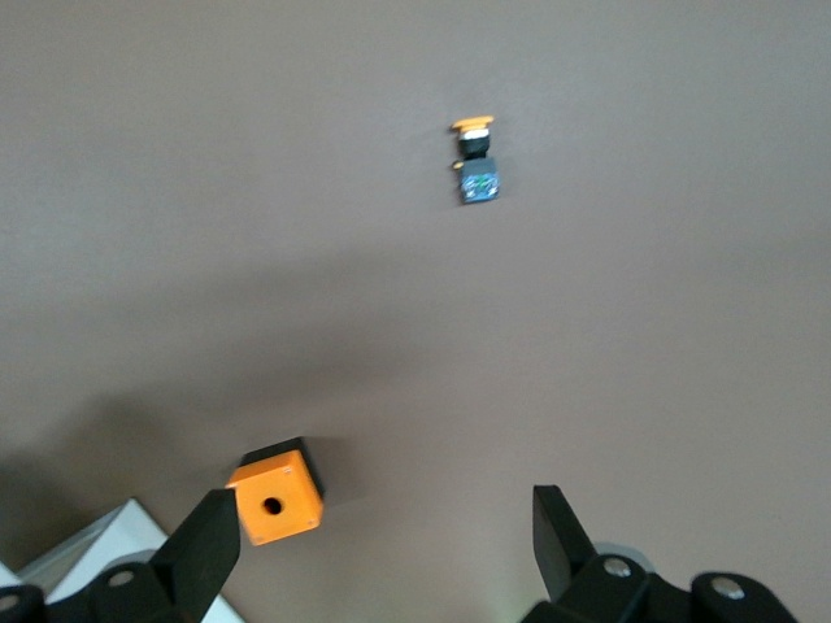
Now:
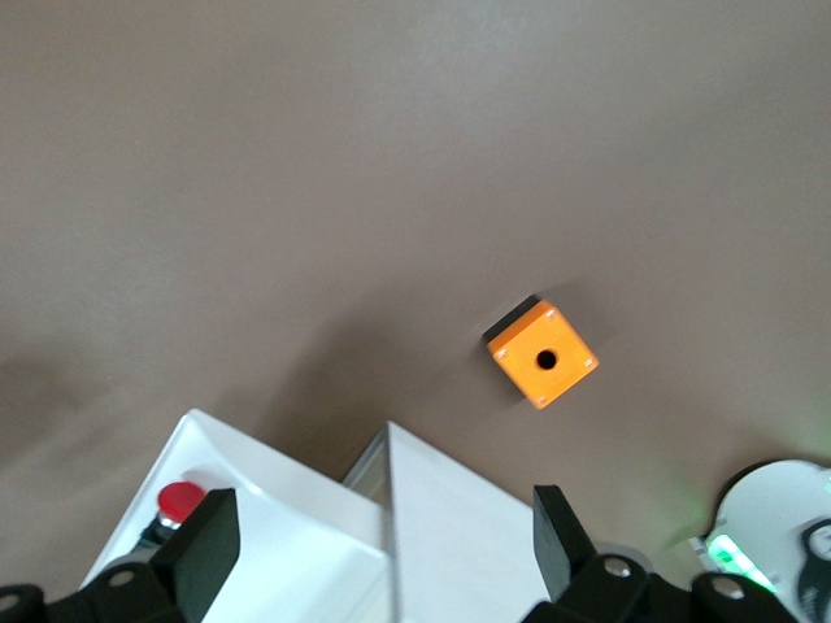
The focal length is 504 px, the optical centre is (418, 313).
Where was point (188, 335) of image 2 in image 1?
out of view
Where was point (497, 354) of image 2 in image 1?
[231, 486]
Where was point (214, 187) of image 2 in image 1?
[37, 240]
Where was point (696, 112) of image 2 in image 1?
[489, 340]
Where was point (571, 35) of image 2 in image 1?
[401, 239]
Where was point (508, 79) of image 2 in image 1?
[334, 253]
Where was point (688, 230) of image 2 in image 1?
[454, 433]
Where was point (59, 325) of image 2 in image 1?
out of view
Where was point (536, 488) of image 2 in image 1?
on the gripper
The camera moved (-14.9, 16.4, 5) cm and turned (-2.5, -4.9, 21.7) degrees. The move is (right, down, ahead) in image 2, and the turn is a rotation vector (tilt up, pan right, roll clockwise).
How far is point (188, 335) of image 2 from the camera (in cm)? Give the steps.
Same point in image 1: out of view, so can't triangulate
Estimated depth ≈ 52.0 cm
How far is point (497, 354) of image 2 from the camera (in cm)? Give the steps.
Same point in image 1: (231, 486)
Lens distortion: small
Without the rotation = (231, 486) rotated by (2.5, 4.9, -21.7) degrees = (350, 505)
Disparity in y = 505 − 354 = 151 px
Pixels from centre = 505 − 313 = 192 px
Depth = (focal length × move down − pixels from centre × move ahead) / disparity = (504 × 16.4 − 192 × 5) / 151 = (8265.6 − 960) / 151 = 7305.6 / 151 = 48.4 cm
